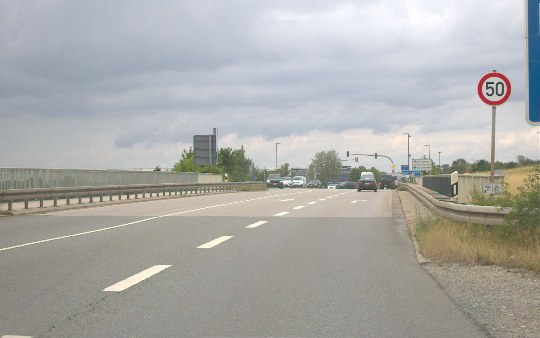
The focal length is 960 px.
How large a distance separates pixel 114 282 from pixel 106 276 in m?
0.72

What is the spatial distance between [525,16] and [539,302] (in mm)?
7676

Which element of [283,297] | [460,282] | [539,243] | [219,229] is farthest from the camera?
[219,229]

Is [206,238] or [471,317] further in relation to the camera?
[206,238]

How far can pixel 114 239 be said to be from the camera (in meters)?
18.7

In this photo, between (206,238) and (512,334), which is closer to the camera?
(512,334)

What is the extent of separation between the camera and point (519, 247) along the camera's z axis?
1398cm

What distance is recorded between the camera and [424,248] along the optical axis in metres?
16.0

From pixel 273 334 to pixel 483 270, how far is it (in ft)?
19.0

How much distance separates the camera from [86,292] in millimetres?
11268

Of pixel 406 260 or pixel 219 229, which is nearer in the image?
pixel 406 260

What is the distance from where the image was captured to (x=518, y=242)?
45.7ft

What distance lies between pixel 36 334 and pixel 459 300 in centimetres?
495

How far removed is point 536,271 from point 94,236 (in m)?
9.85

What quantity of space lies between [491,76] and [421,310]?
772 cm

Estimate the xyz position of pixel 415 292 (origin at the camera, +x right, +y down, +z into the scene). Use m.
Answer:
(1.75, 1.49, 11.42)

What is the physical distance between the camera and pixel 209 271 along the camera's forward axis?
13.4 m

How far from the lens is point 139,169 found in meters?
52.8

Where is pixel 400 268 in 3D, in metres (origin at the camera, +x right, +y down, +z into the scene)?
(1.93, 1.48, 14.00)

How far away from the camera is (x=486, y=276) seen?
42.3ft

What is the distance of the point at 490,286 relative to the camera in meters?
12.0

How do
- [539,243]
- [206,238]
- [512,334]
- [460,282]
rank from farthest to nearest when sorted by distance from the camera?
[206,238], [539,243], [460,282], [512,334]

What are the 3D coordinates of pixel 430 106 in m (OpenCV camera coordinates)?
(2.82, -1.02, 16.76)
